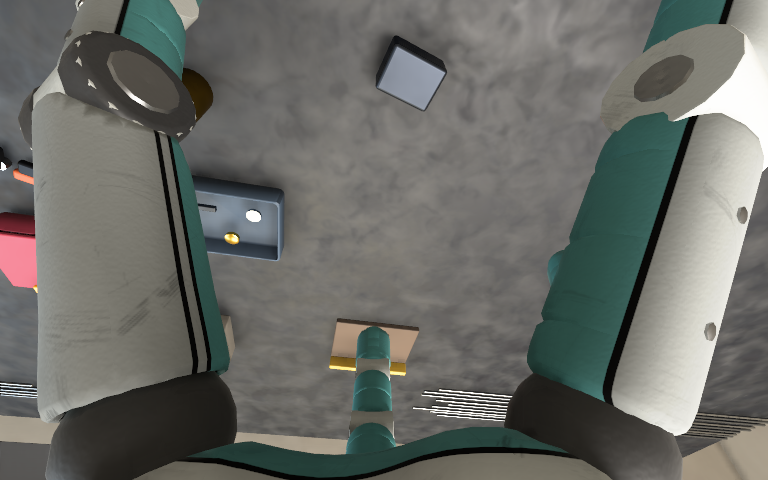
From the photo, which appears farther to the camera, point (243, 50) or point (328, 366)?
point (328, 366)

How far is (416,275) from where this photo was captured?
489 millimetres

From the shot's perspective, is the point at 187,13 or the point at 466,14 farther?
the point at 466,14

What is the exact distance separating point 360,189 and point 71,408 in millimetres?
366

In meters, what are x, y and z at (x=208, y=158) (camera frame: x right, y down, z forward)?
(-0.181, -0.084, 0.371)

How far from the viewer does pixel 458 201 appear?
0.407m

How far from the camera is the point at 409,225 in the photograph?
430 millimetres

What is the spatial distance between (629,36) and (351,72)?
0.760 feet

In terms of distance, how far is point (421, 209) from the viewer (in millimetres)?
414

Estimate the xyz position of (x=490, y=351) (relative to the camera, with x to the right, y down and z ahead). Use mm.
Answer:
(183, 191, 617)

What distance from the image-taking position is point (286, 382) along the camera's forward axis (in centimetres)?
69.1

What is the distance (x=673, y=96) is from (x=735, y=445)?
2.649m

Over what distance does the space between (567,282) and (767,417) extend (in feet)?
3.876

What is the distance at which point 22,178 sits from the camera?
37.7 centimetres

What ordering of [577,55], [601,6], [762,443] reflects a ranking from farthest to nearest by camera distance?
[762,443] → [577,55] → [601,6]

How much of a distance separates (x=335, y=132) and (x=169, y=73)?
0.301 metres

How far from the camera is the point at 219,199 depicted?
401 mm

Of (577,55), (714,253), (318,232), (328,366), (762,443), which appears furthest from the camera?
(762,443)

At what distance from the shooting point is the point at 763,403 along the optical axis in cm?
75.1

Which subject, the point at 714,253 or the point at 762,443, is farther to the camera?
the point at 762,443

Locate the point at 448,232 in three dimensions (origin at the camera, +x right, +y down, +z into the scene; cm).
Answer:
(7.8, -0.9, 43.8)

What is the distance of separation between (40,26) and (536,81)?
415mm

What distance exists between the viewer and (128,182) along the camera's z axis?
47 mm
